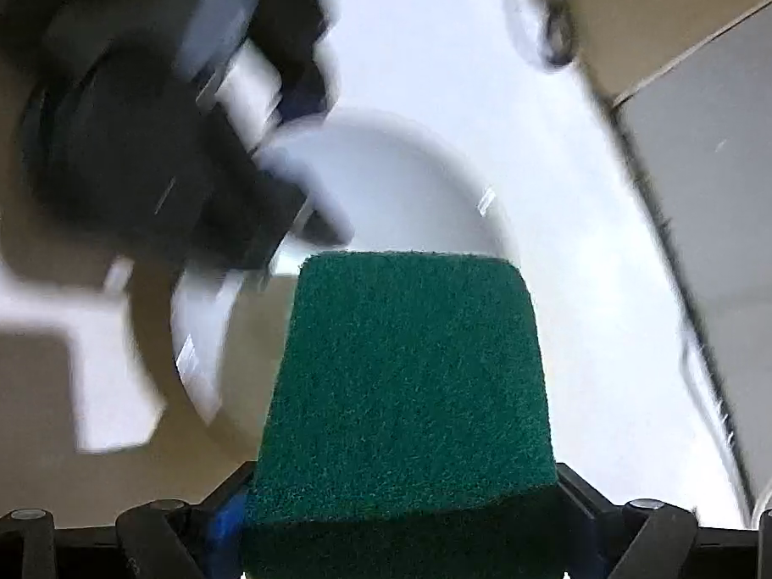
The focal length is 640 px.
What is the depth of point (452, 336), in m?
0.132
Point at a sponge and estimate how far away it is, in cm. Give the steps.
Position in the image: (403, 471)
Opposite edges: (267, 422), (549, 432)
Size in the image = sqrt((549 - 267)^2 + (432 - 422)^2) = 282 px
True size ≈ 5.5 cm
Distance = focal length * true size / size in the image = 640 * 5.5 / 282 = 12.5 cm
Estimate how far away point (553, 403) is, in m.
0.328
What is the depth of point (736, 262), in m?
0.401
